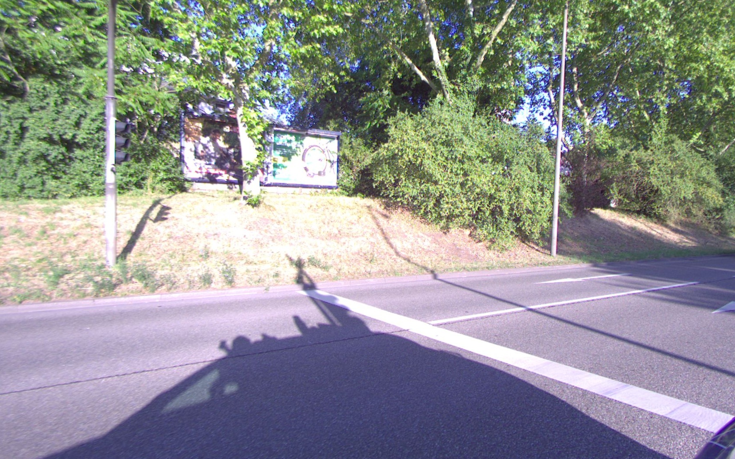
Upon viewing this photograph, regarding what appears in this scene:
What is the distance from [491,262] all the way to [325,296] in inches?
285

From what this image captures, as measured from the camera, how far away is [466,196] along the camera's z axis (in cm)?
1664

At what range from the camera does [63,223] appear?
35.4 ft

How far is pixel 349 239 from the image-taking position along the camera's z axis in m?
14.5

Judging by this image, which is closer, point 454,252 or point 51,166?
point 454,252

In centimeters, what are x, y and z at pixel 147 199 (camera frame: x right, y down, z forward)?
(-712, -96, 1412)

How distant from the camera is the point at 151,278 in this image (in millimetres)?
8163

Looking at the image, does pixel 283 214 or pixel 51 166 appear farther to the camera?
pixel 51 166

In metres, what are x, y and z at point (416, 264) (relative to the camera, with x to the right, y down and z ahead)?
(1.41, 0.97, 12.36)

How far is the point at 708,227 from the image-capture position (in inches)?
1278

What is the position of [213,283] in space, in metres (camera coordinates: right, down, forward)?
(-3.05, 1.03, 8.66)

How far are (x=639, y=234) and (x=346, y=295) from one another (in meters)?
23.2

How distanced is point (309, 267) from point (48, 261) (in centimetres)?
536

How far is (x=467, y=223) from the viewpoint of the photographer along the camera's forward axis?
1822cm

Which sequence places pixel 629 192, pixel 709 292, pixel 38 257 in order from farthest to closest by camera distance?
pixel 629 192 > pixel 709 292 > pixel 38 257

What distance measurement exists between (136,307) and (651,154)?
103 feet

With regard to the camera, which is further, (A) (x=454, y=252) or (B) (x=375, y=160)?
(B) (x=375, y=160)

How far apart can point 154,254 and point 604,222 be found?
24.2 metres

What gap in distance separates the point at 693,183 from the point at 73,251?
3233cm

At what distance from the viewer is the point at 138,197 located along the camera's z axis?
50.4 feet

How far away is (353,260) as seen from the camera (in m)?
12.4

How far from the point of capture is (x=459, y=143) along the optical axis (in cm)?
1657

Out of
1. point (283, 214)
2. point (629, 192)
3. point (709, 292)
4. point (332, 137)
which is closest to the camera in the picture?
point (709, 292)
